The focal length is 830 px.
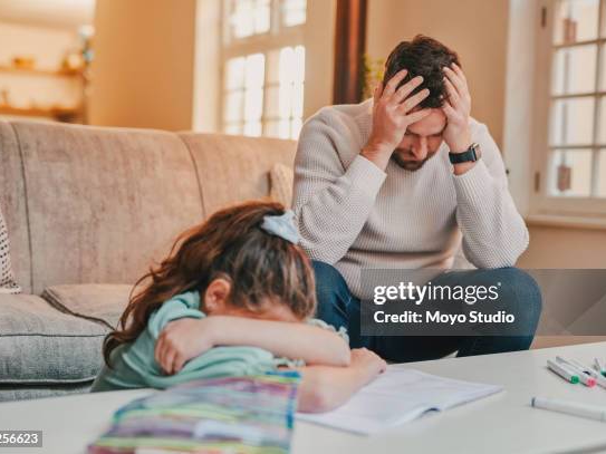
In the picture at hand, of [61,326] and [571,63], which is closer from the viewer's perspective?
[61,326]

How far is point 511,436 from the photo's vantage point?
913 mm

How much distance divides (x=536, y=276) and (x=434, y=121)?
1408 millimetres

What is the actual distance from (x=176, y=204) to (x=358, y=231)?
3.22ft

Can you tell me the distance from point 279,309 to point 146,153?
67.5 inches

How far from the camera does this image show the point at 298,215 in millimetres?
1832

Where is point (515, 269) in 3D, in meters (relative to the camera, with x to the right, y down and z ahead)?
(0.46, 0.09, 1.82)

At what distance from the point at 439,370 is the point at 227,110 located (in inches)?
155

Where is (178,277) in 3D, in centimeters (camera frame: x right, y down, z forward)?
(-16, 7, 109)

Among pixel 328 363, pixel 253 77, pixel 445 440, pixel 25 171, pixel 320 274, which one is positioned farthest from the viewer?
pixel 253 77

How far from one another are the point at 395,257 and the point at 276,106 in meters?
2.88

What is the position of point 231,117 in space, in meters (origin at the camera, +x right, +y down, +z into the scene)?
(-0.43, -0.66, 5.00)

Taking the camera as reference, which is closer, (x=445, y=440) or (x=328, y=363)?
(x=445, y=440)

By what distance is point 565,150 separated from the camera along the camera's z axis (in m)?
3.14

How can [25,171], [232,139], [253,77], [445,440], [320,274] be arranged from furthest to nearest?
[253,77] > [232,139] > [25,171] > [320,274] > [445,440]

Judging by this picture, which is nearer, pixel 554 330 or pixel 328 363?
pixel 328 363

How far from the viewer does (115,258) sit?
2.48 metres

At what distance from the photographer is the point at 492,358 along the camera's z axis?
1383mm

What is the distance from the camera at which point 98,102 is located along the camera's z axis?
21.0 feet

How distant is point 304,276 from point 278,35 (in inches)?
147

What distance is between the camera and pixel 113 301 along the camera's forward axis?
207cm

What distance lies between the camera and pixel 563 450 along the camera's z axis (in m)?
0.88

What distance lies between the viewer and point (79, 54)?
8099mm
